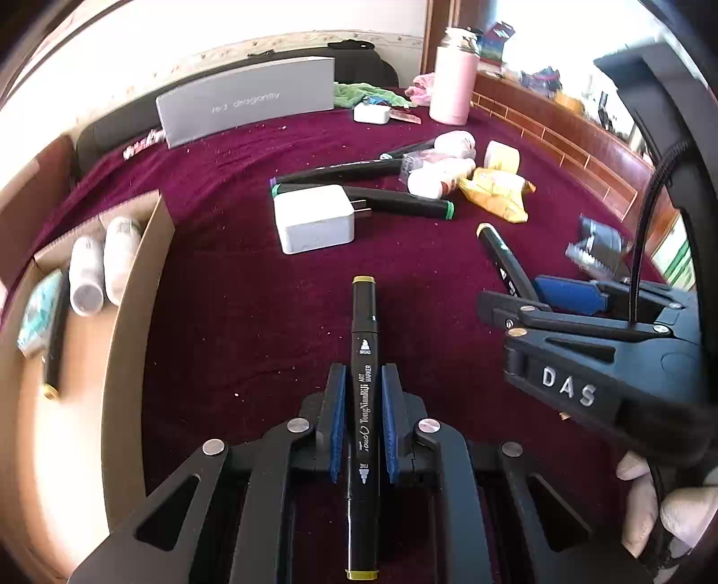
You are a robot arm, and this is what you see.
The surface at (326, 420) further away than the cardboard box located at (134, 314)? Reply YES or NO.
NO
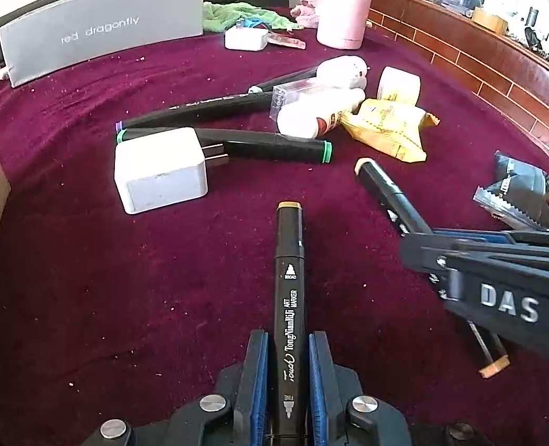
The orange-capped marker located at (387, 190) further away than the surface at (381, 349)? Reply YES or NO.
YES
